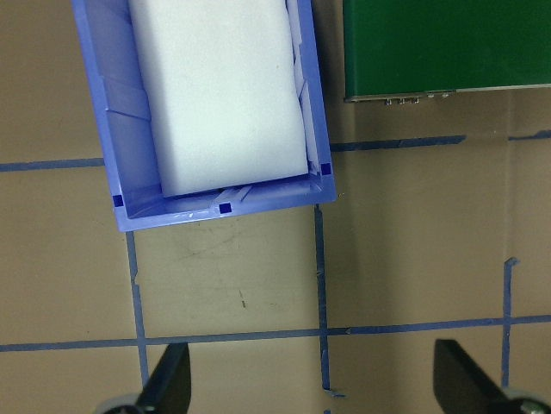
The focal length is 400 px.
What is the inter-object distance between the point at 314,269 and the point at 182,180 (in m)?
0.198

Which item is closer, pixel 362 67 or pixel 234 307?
pixel 362 67

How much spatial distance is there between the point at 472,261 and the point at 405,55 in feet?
0.887

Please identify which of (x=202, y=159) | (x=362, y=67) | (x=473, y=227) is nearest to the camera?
(x=362, y=67)

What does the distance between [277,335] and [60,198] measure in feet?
1.074

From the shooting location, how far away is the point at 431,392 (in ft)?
1.748

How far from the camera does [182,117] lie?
17.38 inches

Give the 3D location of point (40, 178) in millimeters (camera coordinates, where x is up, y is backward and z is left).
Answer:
(36, -496, 298)

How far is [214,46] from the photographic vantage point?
432 millimetres

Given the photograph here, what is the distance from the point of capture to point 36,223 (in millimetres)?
506

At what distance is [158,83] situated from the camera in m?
0.436

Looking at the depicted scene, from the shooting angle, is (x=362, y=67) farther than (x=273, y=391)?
No

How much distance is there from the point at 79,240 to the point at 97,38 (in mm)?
264

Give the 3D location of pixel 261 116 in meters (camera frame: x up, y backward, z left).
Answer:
(0.102, -0.444, 0.020)

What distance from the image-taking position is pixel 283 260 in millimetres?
508

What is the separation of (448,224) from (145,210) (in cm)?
35.9

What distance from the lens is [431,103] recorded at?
18.68 inches

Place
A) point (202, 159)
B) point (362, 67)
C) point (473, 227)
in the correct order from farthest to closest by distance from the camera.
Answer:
point (473, 227) > point (202, 159) > point (362, 67)

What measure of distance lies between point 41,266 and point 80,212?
0.091 meters

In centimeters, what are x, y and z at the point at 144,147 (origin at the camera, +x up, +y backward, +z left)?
(6.3, -41.9, 14.2)

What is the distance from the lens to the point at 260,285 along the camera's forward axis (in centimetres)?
51.3

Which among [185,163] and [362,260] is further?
[362,260]

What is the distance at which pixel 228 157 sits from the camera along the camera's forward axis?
449mm
